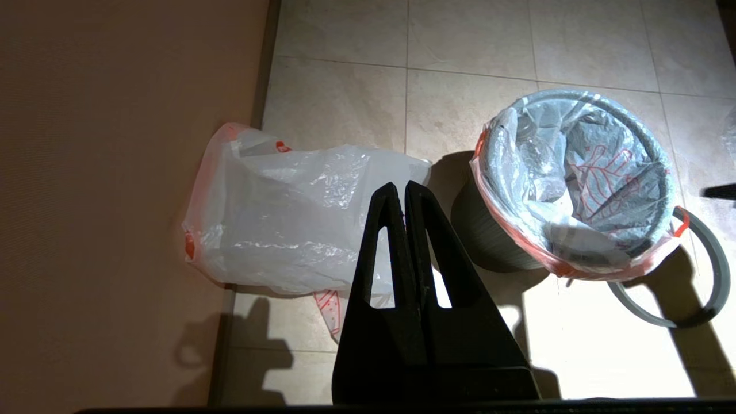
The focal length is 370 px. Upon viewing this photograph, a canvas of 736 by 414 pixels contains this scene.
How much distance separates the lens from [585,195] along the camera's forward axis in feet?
1.97

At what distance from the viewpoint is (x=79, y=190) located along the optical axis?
0.877 ft

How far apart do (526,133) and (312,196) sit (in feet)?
1.08

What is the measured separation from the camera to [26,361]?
9.28 inches

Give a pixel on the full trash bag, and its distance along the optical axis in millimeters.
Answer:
[579,189], 605 millimeters

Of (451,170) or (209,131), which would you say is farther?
(451,170)

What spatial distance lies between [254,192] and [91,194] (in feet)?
0.73

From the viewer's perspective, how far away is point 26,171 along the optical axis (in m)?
0.22

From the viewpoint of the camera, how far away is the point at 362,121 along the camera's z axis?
0.84 meters

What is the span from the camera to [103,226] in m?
0.30

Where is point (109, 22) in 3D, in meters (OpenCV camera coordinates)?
(-0.194, -0.146, 0.284)

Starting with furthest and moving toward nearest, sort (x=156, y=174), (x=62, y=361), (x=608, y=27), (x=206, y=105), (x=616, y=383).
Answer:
(x=608, y=27) → (x=616, y=383) → (x=206, y=105) → (x=156, y=174) → (x=62, y=361)

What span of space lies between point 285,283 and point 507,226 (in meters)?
0.29

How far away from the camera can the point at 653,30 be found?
3.334ft

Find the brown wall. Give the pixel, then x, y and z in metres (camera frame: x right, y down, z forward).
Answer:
(115, 173), at (-0.203, -0.033, 0.306)

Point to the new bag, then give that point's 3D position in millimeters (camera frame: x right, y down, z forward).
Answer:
(287, 224), at (-96, 13, 467)

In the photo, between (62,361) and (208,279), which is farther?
(208,279)

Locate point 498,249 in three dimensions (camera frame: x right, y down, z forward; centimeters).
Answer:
(21.8, 5.7, 61.4)

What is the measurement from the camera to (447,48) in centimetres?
92.9
